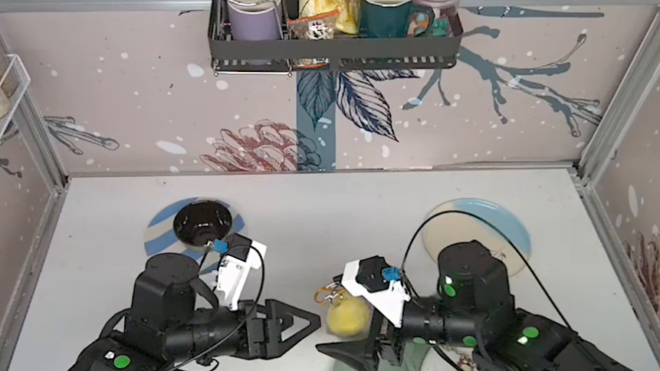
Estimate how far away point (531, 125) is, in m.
1.224
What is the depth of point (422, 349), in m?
0.943
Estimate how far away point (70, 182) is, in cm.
124.7
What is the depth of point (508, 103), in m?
1.190
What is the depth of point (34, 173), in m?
1.207
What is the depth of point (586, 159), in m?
1.248
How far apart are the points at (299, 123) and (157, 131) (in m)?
0.307
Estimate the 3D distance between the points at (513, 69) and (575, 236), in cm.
35.9
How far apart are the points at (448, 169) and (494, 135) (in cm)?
12.6
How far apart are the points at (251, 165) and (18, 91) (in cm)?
50.5
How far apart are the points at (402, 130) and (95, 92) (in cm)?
65.1
